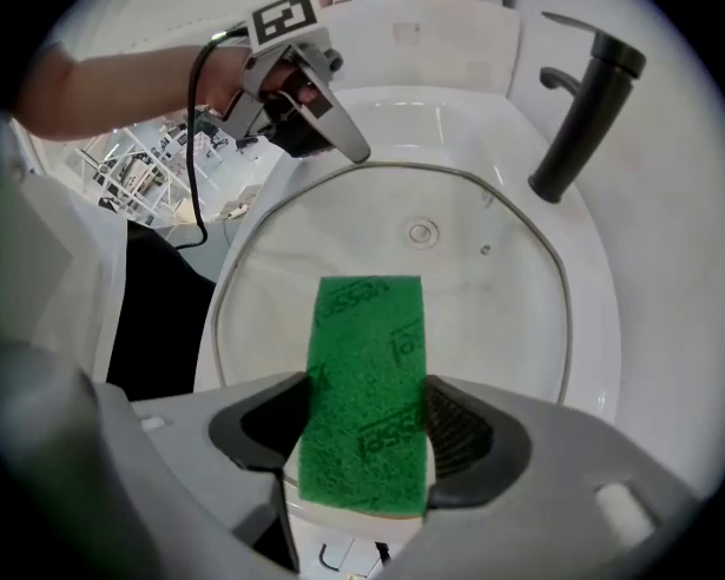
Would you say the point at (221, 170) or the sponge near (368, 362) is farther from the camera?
the point at (221, 170)
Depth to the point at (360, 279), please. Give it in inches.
4.3 inches
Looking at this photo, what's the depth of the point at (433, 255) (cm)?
26.2 centimetres
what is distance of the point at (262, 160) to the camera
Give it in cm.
188.5 centimetres
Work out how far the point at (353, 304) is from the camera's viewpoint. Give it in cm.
10.5 centimetres
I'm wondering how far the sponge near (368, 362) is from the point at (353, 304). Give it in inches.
1.3 inches
